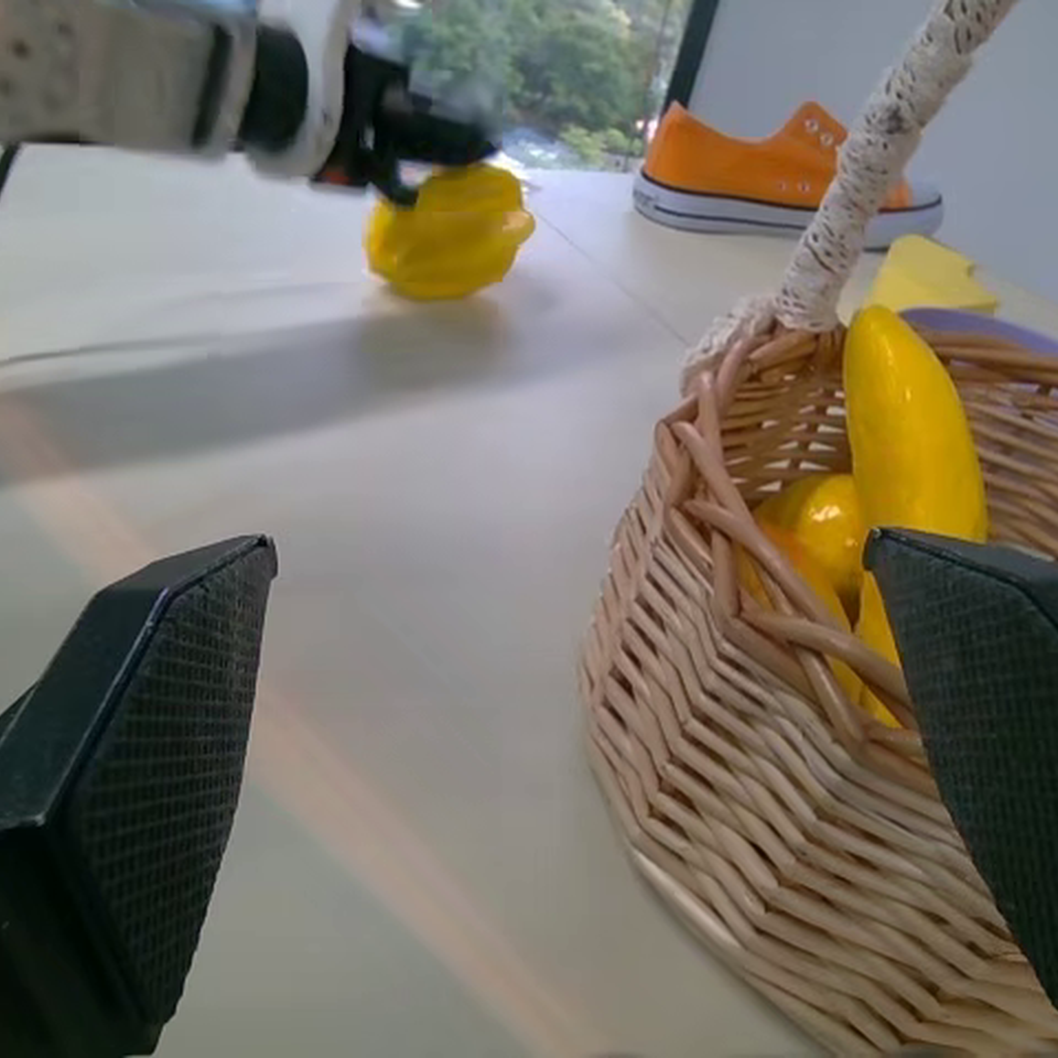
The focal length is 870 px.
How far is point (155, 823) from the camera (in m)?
0.066
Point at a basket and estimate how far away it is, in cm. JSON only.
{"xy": [783, 821], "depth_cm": 16.9}
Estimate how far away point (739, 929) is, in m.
0.188
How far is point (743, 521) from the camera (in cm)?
17.4
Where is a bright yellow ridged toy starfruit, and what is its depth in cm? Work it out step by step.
Location: (446, 247)
Endpoints: (376, 272), (522, 200)
Size in the image = √((522 - 376)² + (272 - 200)²) = 163 px
Physical size ≈ 8.4 cm
Depth = focal length × physical size / size in the image = 870 × 8.4 / 163 = 44.8 cm
